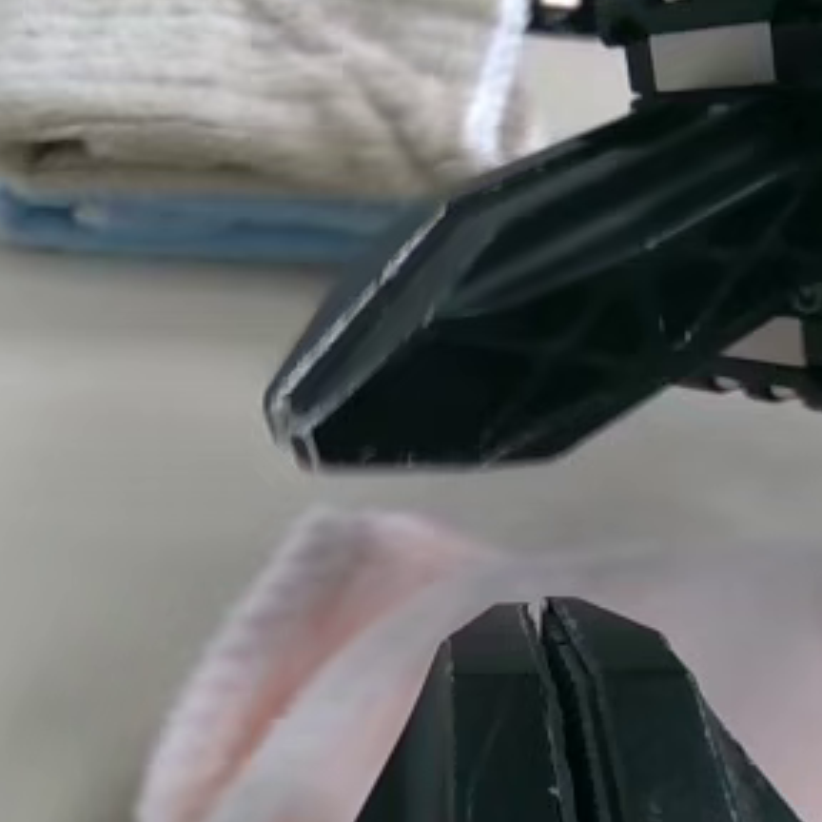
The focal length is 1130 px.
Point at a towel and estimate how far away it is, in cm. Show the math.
Position in the image: (278, 44)
Edge pixels: (2, 33), (522, 42)
Size in pixels = √((522 - 2)² + (42 - 33)²) = 520 px
Actual size ≈ 16.2 cm
Depth = focal length · actual size / size in pixels = 1130 · 16.2 / 520 = 35.2 cm
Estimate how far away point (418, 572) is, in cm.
20.0
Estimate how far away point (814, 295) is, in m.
0.146
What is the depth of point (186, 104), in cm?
32.5
